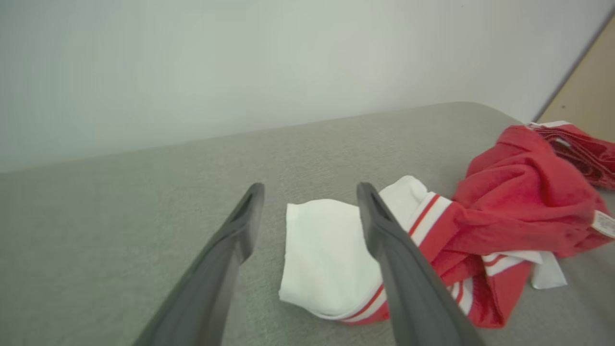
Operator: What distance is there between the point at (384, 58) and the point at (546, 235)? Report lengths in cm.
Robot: 45.8 cm
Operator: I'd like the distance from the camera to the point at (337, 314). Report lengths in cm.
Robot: The camera is 14.0 cm from the point at (337, 314).
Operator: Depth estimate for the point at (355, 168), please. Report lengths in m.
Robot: Approximately 0.285 m.
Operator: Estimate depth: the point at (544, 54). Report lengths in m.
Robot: It's about 0.717 m away.
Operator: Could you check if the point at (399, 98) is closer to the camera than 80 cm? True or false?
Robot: True.
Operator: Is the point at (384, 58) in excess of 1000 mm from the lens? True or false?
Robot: False.
